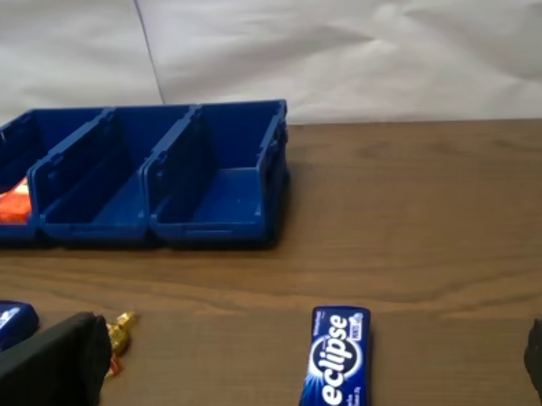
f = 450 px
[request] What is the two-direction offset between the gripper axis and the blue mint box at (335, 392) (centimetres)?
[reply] Go 0.5 cm right and 13.6 cm down.
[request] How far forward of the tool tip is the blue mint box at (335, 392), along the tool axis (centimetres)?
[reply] Roughly 8.1 cm ahead of the tips.
